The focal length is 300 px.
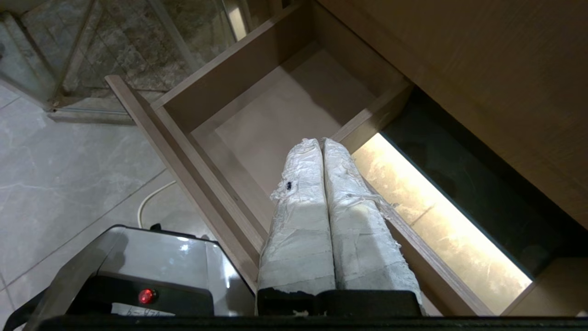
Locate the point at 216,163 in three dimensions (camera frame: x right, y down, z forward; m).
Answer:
(-0.168, -0.007, 0.647)

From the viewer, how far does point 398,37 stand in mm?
419

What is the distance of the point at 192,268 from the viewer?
58.9 cm

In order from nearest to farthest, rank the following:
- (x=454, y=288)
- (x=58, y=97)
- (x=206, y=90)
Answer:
(x=454, y=288) → (x=206, y=90) → (x=58, y=97)

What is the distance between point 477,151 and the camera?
64.0 cm

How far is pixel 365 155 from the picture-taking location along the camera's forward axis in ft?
2.124

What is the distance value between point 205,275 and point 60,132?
32.13 inches

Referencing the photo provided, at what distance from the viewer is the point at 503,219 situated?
1.965 feet

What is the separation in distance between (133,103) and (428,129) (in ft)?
1.920

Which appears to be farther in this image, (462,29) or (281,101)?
(281,101)

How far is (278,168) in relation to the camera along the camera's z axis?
62.5 centimetres

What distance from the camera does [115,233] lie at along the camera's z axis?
62.2 cm

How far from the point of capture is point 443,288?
466 mm

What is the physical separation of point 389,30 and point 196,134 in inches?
17.70

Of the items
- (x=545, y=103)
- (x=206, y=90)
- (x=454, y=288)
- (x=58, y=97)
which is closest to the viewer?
(x=545, y=103)

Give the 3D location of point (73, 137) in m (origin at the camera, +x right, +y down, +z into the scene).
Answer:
(-0.736, -0.101, 0.998)

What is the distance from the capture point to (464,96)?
38.9 centimetres

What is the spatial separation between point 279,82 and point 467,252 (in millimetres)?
647

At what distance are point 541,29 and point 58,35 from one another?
145.5 centimetres

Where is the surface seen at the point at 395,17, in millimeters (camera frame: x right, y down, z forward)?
(137, -201, 400)

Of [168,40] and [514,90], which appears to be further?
[168,40]

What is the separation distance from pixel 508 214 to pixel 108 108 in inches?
45.36
